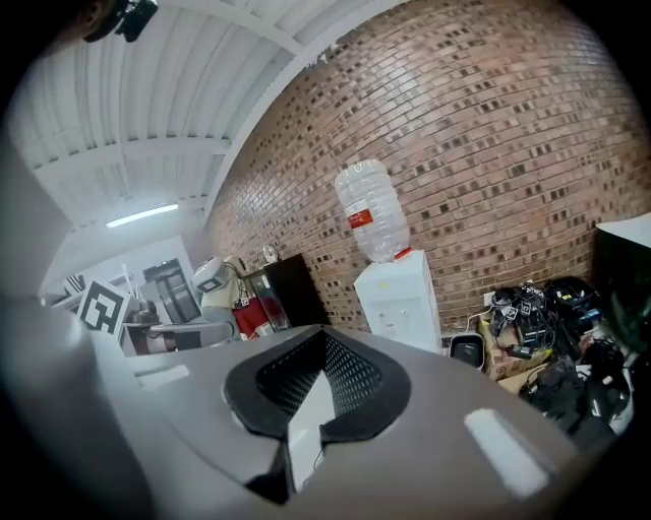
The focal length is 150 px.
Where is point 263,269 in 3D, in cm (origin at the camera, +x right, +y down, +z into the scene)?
(-45.1, 8.3, 107.4)

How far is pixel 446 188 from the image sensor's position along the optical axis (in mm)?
642

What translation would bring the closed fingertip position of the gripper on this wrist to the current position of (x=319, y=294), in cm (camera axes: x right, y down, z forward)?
(-5.0, 28.8, 133.2)

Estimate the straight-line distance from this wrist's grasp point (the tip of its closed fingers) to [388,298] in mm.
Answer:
565

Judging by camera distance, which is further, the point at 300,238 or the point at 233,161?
the point at 233,161

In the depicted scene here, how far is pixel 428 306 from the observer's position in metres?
0.505

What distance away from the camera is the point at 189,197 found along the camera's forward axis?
2.412 m

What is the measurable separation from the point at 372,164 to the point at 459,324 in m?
1.117

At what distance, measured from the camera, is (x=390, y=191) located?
0.553 meters

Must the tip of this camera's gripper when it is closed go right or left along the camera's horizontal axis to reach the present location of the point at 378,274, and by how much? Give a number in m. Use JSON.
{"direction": "right", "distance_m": 0.226}

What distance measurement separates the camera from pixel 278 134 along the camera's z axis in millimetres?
1107

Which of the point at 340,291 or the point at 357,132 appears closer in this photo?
the point at 357,132

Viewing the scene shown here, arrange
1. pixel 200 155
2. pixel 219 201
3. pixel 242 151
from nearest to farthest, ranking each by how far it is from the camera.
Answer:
pixel 242 151 → pixel 200 155 → pixel 219 201

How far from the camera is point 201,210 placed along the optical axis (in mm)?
2843

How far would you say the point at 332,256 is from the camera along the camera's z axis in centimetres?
121.2

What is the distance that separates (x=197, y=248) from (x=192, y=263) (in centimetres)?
103.4

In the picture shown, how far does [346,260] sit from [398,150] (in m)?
0.797

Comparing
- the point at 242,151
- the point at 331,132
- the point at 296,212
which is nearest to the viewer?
the point at 331,132

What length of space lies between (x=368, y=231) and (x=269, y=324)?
1.316 meters

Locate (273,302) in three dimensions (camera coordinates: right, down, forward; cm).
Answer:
(-41.6, 34.6, 115.1)

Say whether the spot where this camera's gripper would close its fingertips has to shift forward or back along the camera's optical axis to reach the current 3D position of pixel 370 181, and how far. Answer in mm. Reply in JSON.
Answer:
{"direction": "forward", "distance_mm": 431}

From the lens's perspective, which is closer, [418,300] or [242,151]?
[418,300]

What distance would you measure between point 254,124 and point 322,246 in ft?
4.863

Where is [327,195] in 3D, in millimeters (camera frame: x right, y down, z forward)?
(8, -452, 1058)

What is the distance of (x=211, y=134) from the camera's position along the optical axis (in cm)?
140.5

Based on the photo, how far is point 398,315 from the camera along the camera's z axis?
0.593 m

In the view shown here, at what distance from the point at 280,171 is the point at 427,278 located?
1360 mm
